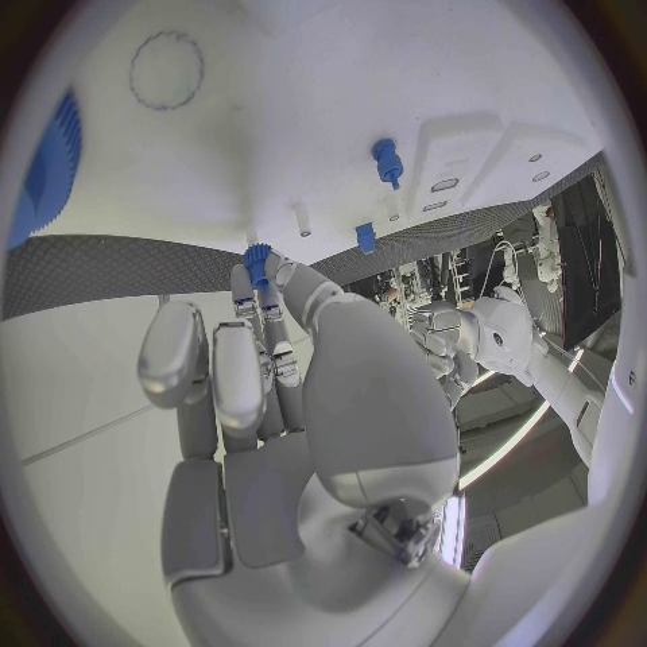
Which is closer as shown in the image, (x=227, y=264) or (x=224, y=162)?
(x=224, y=162)

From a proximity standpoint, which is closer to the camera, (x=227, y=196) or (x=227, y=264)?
(x=227, y=196)

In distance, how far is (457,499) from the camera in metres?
0.410

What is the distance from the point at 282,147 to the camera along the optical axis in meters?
0.068

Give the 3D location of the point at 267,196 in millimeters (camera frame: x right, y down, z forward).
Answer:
(-31, -62, 99)

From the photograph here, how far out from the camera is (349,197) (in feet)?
0.403

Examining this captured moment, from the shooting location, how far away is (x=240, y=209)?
0.334ft

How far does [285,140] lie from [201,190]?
4.7cm

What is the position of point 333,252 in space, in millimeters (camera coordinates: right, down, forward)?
(21, -78, 243)

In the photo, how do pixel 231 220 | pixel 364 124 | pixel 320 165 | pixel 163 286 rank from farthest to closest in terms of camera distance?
pixel 163 286, pixel 231 220, pixel 320 165, pixel 364 124

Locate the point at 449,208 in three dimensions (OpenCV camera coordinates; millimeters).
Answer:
(146, -103, 157)

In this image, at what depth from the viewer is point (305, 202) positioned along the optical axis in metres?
0.118

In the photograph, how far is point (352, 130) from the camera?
65 mm

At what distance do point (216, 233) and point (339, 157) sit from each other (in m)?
0.095

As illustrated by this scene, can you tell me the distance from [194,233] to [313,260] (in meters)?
0.170

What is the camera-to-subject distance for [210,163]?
0.061 m

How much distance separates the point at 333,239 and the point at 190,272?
0.161m

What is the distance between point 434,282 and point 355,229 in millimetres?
649

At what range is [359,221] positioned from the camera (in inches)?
6.60

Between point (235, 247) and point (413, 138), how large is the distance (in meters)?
0.149

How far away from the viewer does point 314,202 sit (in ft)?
0.395

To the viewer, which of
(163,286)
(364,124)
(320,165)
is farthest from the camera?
(163,286)

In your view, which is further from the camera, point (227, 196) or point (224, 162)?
point (227, 196)
